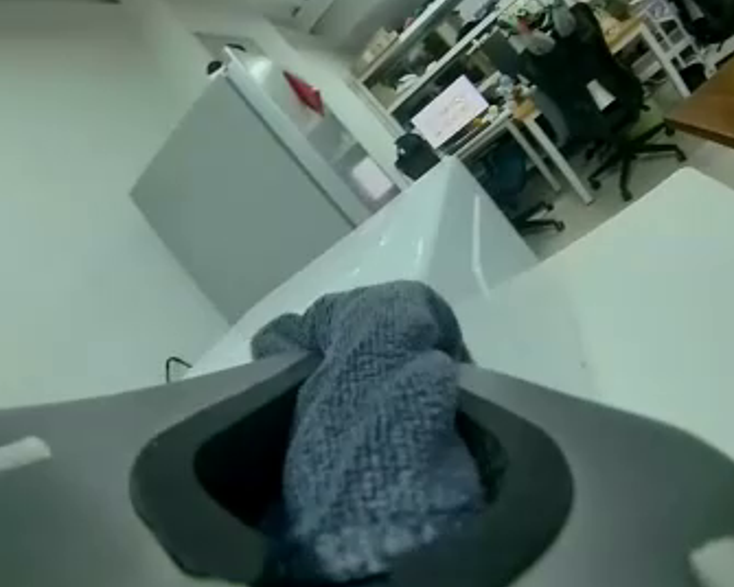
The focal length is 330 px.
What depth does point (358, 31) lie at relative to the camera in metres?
2.912

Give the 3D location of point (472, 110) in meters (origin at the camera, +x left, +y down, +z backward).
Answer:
(-0.885, -1.455, -2.351)

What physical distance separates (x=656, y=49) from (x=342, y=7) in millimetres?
2961

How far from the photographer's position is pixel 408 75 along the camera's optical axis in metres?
2.636

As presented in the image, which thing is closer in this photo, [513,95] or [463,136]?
[513,95]

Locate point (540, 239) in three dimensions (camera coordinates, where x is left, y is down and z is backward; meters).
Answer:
(-1.136, -0.305, -2.025)

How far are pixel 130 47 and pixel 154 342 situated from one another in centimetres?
139.6

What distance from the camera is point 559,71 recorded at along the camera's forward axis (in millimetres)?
1283

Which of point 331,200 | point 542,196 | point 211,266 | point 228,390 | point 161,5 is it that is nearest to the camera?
point 228,390

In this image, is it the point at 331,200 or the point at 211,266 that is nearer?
the point at 331,200

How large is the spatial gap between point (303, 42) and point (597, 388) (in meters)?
3.422

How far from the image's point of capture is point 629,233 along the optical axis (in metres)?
0.423

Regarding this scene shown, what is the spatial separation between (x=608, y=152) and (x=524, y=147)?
2.088 feet

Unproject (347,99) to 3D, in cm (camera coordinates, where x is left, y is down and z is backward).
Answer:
(17.5, -165.9, -252.3)

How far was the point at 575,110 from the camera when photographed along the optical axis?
1434mm

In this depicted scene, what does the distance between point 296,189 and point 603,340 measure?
643 millimetres

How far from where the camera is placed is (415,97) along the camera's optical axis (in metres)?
2.829

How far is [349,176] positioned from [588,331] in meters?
0.572

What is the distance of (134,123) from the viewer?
1026 mm

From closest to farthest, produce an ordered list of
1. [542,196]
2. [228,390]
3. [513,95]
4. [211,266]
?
[228,390], [211,266], [513,95], [542,196]

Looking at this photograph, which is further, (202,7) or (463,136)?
(463,136)

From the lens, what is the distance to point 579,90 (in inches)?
52.25

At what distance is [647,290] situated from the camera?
34.5 centimetres
